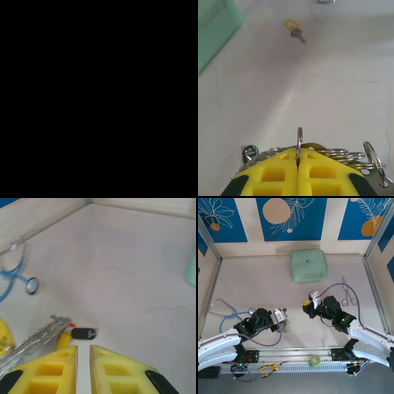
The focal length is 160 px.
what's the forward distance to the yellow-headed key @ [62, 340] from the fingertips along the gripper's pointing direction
160 millimeters
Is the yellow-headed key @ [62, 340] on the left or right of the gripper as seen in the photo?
left
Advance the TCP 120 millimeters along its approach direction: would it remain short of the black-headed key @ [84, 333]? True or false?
true
